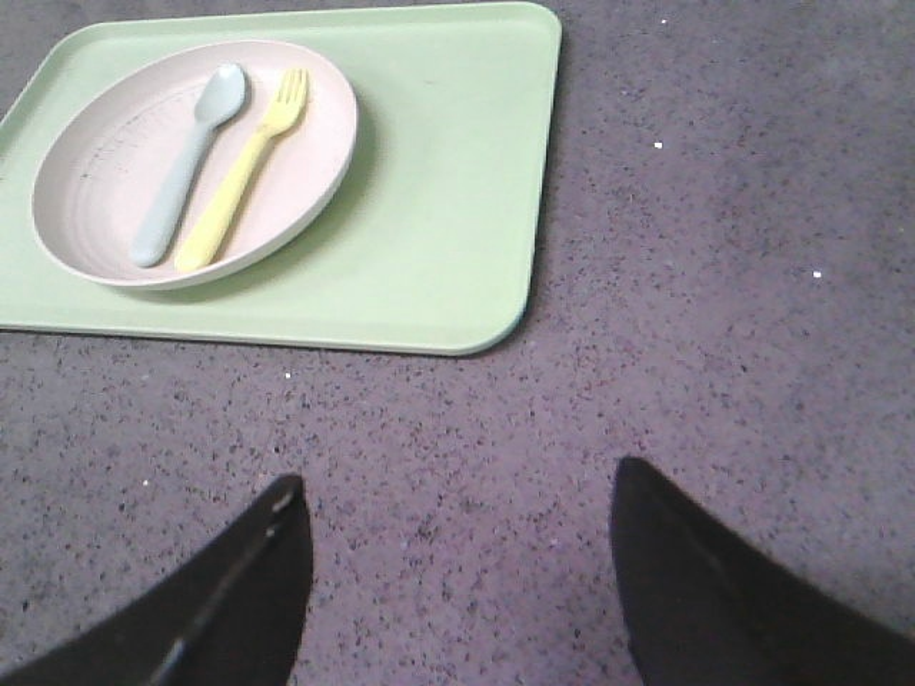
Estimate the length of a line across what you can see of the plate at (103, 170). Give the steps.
True span ~ 19.7 cm
Opposite edges: (41, 243), (350, 89)
Span in pixels = sqrt((350 - 41)**2 + (243 - 89)**2) = 345 px
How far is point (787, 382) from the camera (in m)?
0.308
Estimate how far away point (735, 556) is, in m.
0.083
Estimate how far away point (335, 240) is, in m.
0.394
